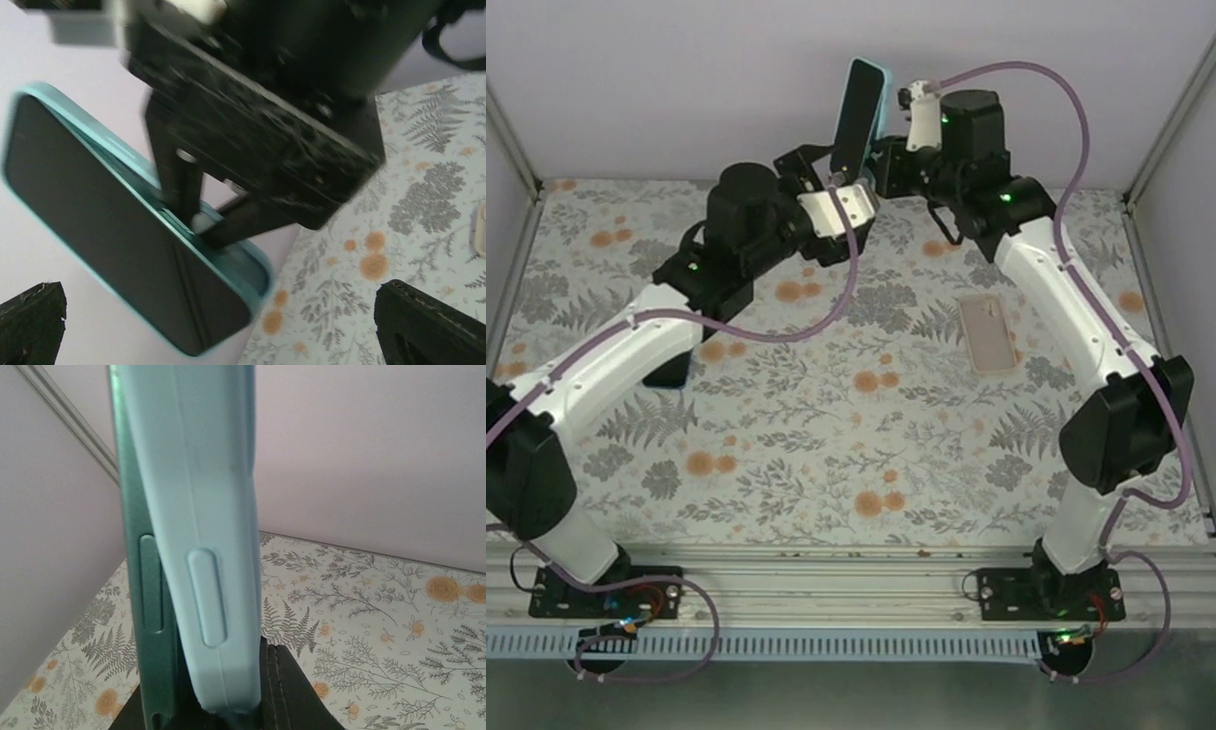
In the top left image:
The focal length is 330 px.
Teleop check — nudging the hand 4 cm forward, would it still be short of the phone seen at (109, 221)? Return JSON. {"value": true}
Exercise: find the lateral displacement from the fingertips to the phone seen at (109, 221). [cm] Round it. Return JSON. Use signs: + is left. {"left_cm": 5}
